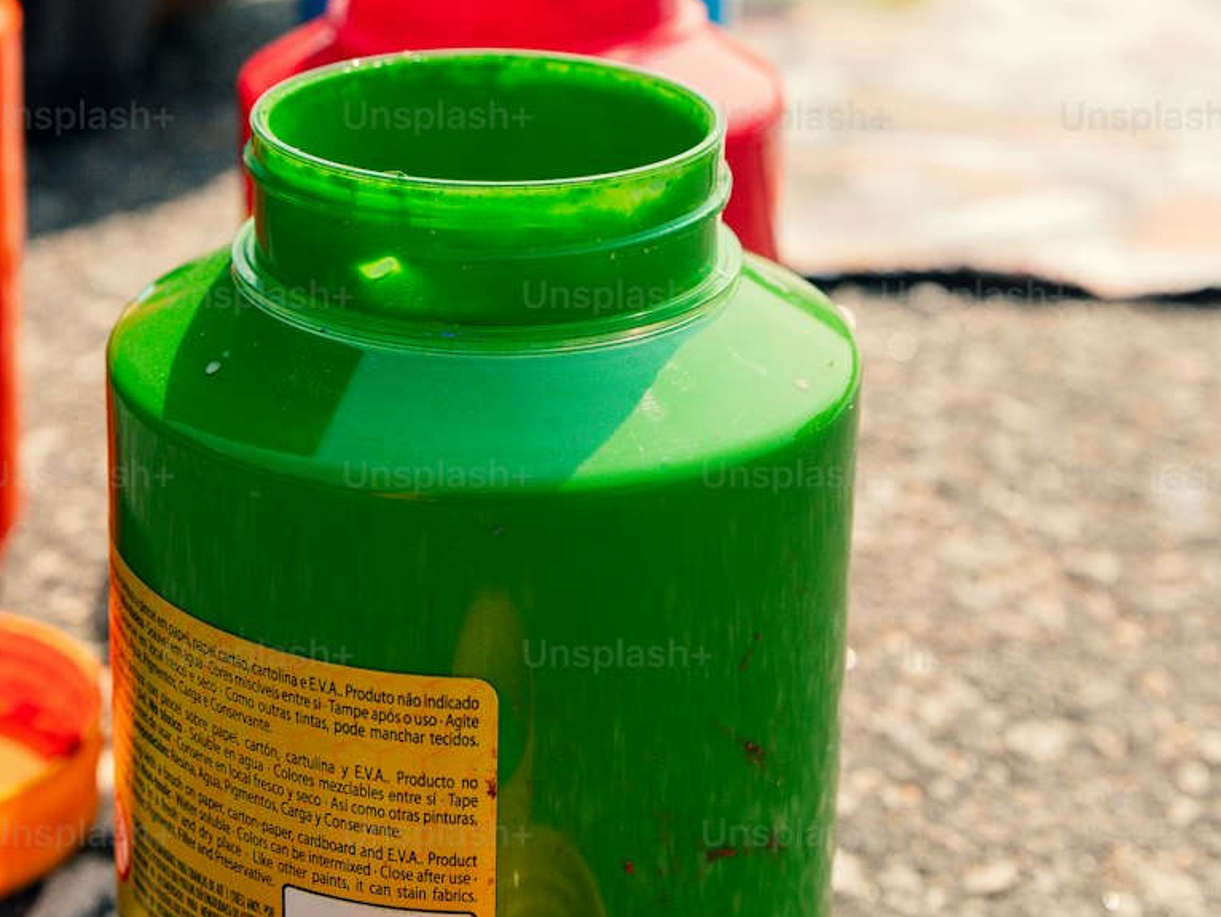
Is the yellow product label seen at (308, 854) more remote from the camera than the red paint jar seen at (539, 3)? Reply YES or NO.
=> NO
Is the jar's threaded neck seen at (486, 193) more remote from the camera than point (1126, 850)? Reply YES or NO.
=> NO
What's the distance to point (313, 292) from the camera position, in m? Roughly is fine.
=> 0.39
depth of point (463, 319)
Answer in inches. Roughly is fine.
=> 15
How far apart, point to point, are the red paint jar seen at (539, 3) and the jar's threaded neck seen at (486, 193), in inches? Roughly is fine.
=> 4
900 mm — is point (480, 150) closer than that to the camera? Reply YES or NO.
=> YES
